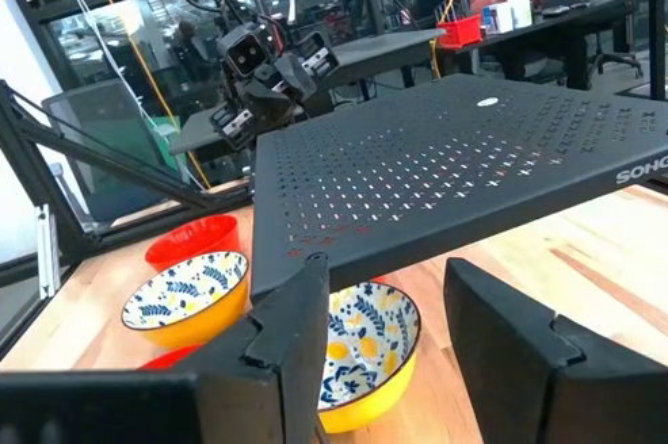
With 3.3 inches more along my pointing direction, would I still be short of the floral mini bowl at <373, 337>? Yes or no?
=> yes
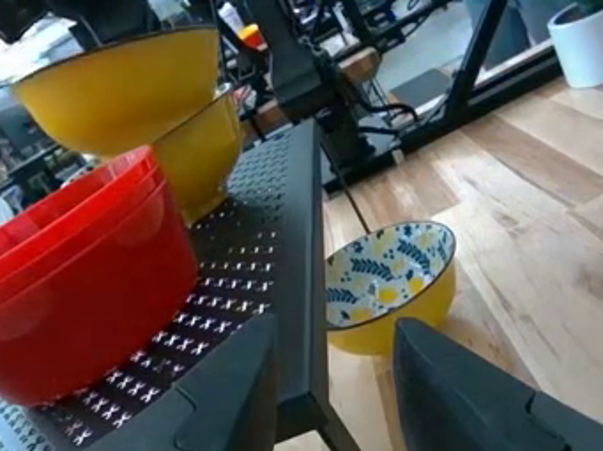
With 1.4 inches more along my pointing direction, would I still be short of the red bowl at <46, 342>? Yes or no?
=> yes
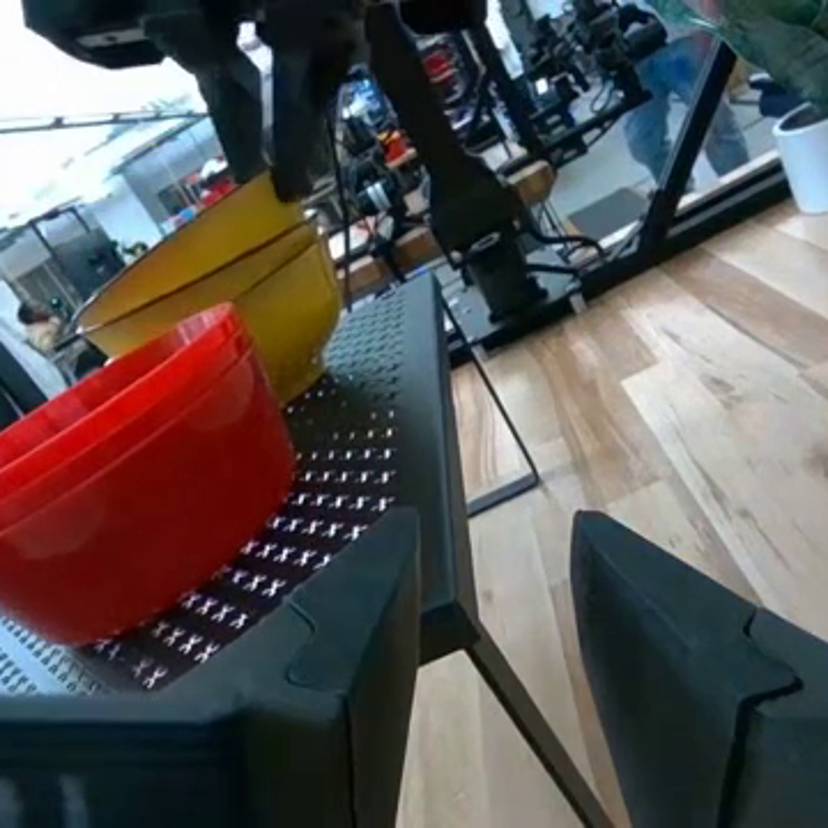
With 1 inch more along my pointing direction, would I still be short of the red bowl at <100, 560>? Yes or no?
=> yes
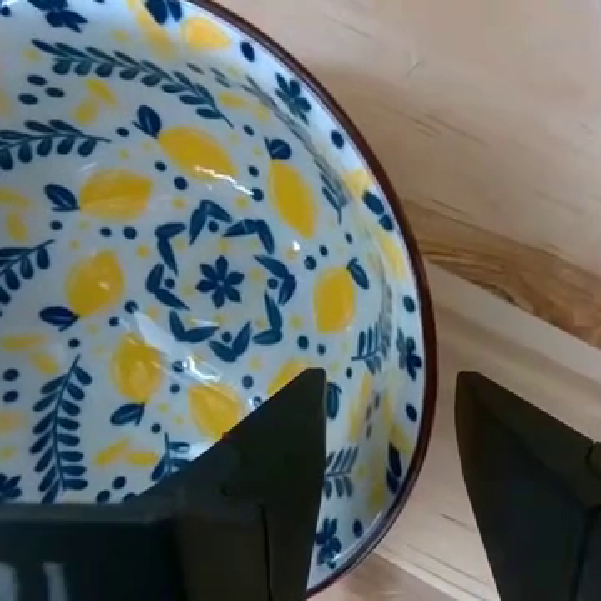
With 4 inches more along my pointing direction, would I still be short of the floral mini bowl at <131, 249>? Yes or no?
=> no
